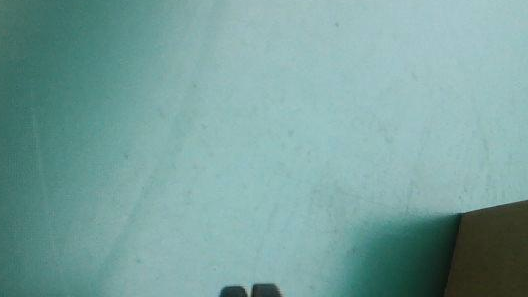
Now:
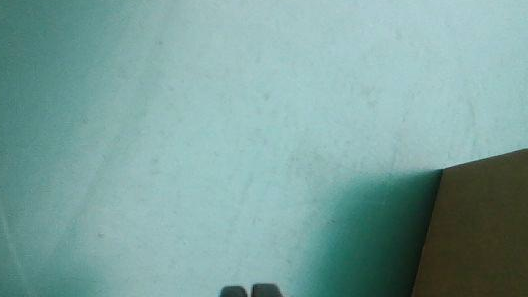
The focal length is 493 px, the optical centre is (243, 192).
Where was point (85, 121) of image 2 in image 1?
[127, 156]
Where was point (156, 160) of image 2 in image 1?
[189, 191]
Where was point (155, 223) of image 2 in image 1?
[188, 250]
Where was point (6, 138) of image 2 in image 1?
[58, 171]
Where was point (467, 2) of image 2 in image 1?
[479, 44]
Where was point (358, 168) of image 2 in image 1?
[377, 200]
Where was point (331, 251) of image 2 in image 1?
[352, 279]
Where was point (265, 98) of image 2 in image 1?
[289, 134]
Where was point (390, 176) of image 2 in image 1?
[407, 208]
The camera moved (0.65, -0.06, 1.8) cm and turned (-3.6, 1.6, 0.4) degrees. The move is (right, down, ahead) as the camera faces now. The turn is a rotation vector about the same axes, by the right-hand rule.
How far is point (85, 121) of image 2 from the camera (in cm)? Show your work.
Same point in image 1: (127, 156)
Lens distortion: small
Without the rotation = (127, 156) rotated by (3.6, -1.6, -0.4) degrees = (111, 125)
Shift in x = 111 - 85 = 26 px
Pixels from centre = 111 - 243 = -132 px
Depth = (focal length * move right - pixels from centre * move ahead) / shift = (493 * 0.65 - (-132) * 1.8) / 26 = (320.45 - (-237.6)) / 26 = 558.05 / 26 = 21.5 cm
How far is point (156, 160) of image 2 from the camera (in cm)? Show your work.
Same point in image 1: (189, 191)
Lens distortion: small
Without the rotation = (189, 191) rotated by (3.6, -1.6, -0.4) degrees = (175, 160)
Shift in x = 175 - 156 = 19 px
Pixels from centre = 175 - 243 = -68 px
Depth = (focal length * move right - pixels from centre * move ahead) / shift = (493 * 0.65 - (-68) * 1.8) / 19 = (320.45 - (-122.4)) / 19 = 442.85 / 19 = 23.3 cm
